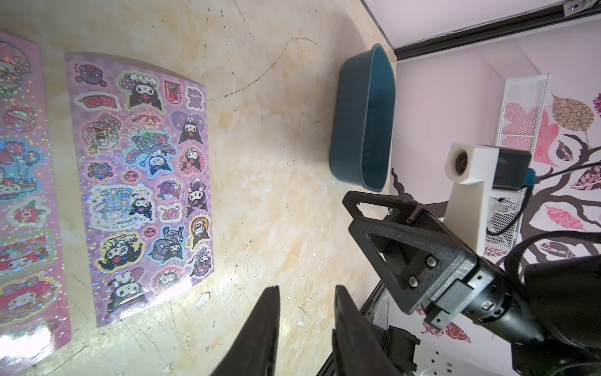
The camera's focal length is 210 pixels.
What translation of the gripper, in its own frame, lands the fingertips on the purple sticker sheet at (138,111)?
Using the gripper's own axes, the move from the fingertips to the purple sticker sheet at (138,111) is 11.9 centimetres to the left, 6.1 centimetres up and 9.5 centimetres forward.
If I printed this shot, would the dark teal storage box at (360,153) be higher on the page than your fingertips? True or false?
True.
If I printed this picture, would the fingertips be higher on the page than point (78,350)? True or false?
True.
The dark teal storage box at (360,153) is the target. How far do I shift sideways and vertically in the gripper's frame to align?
Move the gripper 9.1 centimetres to the right and 2.6 centimetres down.
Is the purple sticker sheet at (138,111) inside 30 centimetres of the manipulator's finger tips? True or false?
true
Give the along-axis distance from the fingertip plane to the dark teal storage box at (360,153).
I'd say 25.3 centimetres.
